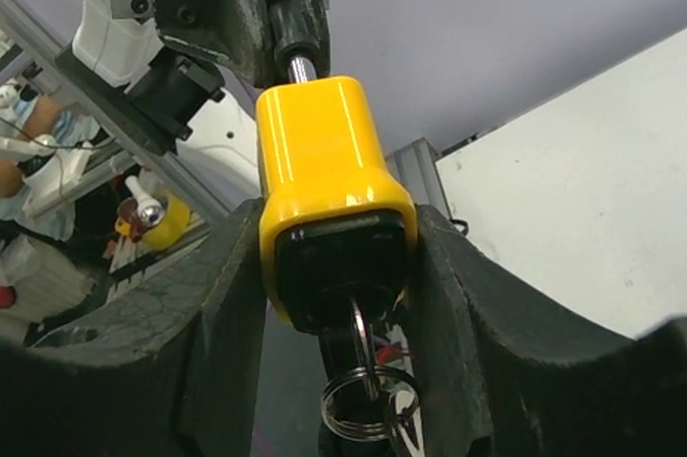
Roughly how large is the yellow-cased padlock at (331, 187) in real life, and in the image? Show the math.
Real size ≈ 5.0 cm
Edge pixels: (317, 80), (349, 320)
Size in the image = sqrt((349 - 317)^2 + (320 - 80)^2) = 242 px
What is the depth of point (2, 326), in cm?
240.1
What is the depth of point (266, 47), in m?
0.158
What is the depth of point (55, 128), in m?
1.410
